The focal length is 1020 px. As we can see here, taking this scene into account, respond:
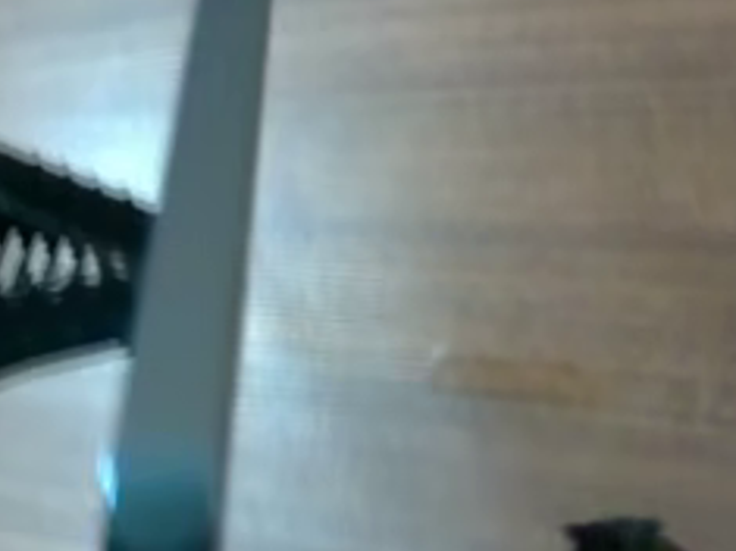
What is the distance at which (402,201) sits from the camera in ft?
1.29

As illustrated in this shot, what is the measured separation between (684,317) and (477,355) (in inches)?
2.73

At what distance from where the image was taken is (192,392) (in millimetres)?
68

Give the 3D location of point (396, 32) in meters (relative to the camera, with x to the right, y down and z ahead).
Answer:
(0.010, -0.097, 0.405)

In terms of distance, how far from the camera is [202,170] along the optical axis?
8.2 centimetres

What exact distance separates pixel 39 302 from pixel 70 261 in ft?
0.05

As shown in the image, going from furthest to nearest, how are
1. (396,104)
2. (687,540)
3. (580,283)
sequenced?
(396,104) → (580,283) → (687,540)

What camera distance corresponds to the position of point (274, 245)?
40.8cm

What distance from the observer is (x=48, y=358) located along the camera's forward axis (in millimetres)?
155

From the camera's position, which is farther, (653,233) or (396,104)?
(396,104)

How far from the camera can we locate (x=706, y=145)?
1.179 feet

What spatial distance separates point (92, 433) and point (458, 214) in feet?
0.58

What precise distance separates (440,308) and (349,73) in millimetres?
103

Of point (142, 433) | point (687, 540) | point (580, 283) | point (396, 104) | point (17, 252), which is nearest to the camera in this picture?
point (142, 433)

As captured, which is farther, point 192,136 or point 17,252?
point 17,252

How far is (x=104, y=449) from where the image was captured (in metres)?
0.42

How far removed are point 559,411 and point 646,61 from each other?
126 mm

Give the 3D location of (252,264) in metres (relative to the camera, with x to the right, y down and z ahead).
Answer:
(-0.047, -0.005, 0.409)

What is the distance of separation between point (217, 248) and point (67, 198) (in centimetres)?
10.5

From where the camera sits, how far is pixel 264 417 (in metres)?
0.40

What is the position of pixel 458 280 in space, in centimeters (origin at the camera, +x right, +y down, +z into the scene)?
(3.2, 0.1, 38.0)

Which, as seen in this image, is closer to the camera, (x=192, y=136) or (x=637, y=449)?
(x=192, y=136)

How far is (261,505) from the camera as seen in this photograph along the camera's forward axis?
15.43 inches
